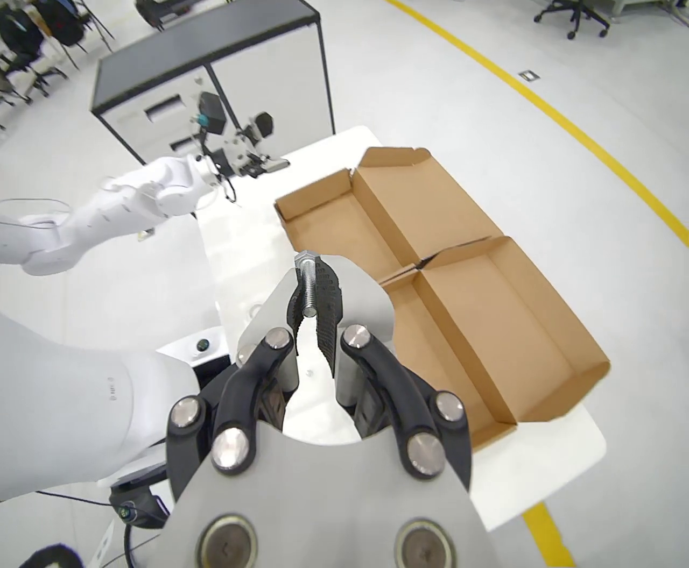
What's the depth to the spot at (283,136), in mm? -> 1019 mm
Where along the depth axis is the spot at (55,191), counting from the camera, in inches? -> 79.0 in
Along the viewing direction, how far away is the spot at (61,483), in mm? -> 342 mm
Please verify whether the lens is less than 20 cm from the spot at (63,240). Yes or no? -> no
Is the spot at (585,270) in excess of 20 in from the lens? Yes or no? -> yes
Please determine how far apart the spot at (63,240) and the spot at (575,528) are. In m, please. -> 1.903 m
